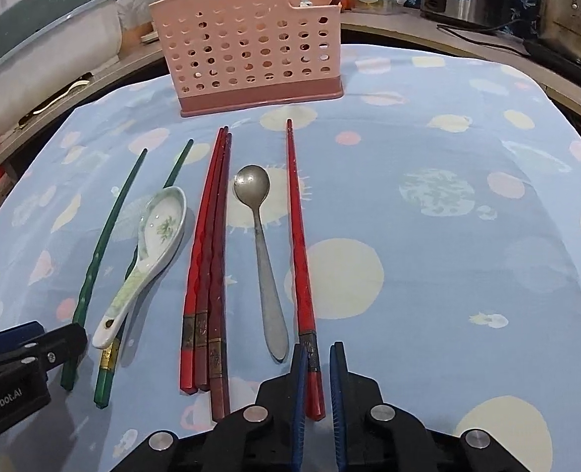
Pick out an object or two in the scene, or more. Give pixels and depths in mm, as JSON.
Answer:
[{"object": "metal spoon", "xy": [263, 263], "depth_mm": 170}, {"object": "single red chopstick", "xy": [299, 248], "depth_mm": 169}]

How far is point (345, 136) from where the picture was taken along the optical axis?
0.796 feet

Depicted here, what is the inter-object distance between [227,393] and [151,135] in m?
0.293

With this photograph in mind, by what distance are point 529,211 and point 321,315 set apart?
0.512 ft

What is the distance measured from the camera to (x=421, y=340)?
0.124m

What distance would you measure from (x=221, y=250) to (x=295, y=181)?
2.80 inches

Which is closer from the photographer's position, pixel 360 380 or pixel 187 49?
pixel 360 380

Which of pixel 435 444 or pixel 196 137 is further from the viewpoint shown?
pixel 196 137

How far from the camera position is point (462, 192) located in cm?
18.0

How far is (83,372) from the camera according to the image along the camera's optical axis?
13.8 centimetres

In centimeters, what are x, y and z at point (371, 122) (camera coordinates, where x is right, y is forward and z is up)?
(6.9, 25.4, 10.3)

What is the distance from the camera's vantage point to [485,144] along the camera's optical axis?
213 mm

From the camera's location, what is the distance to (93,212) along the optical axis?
235 millimetres

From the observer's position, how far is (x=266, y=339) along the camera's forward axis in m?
0.138

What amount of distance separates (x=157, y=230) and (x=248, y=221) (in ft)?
0.208

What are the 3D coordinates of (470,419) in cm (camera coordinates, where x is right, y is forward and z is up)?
(7.3, 9.3, -7.4)

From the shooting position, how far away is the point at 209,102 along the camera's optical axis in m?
0.312

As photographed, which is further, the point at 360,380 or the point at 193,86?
the point at 193,86
